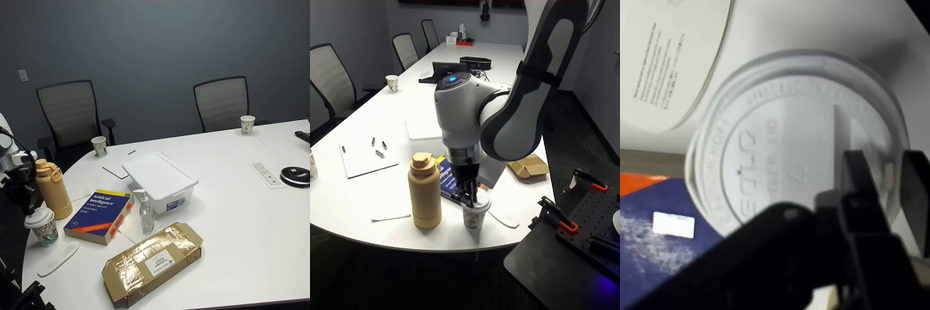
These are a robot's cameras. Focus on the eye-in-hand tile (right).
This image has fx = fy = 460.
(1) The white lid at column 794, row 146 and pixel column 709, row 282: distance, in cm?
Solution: Looks like 8.8 cm.
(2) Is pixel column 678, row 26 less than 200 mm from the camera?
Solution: no
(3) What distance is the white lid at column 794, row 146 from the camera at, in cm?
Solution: The white lid at column 794, row 146 sits about 17.8 cm away.
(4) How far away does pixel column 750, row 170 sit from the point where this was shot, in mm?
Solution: I'd say 184 mm.
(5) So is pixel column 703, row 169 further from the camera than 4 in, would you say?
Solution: yes
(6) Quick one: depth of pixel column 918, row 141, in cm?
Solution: Close to 30.5 cm.
